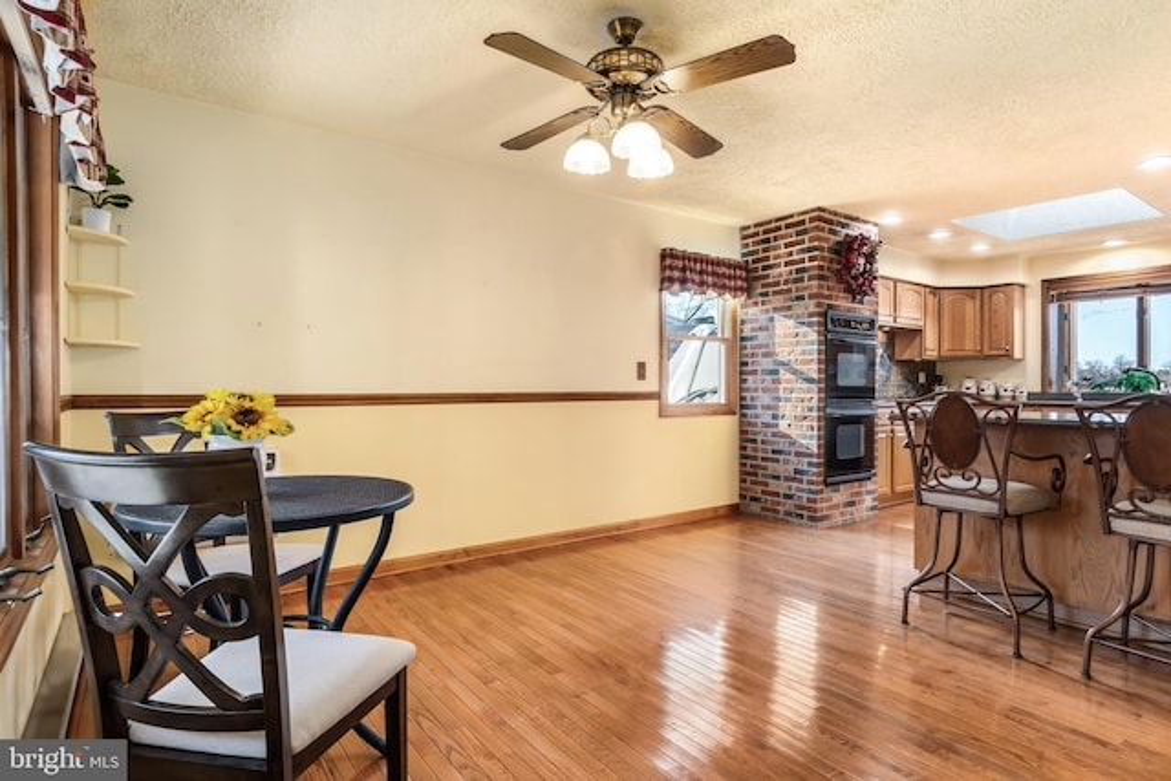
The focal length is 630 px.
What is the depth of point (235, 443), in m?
1.788
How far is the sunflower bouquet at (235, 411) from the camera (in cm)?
176.9
